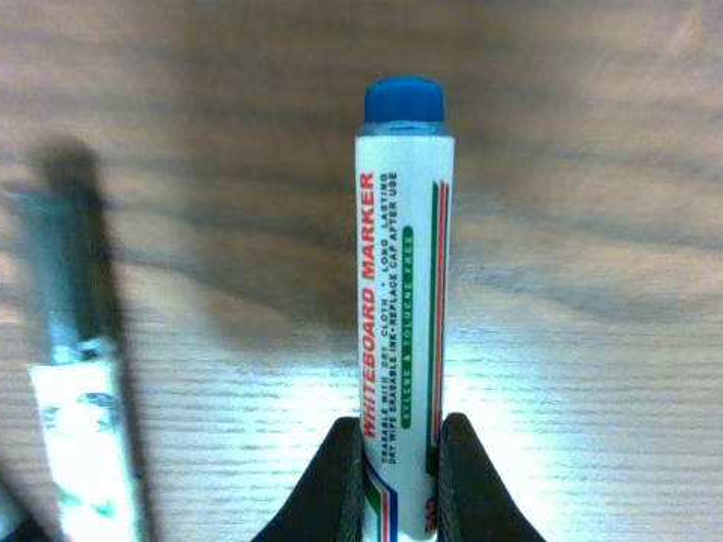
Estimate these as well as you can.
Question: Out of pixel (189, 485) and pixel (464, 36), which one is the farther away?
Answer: Pixel (189, 485).

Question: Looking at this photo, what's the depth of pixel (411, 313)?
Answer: 76 mm.

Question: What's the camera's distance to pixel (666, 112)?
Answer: 103 mm.

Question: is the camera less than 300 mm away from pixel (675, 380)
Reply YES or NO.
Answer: YES.

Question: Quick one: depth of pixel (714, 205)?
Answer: 108 mm.

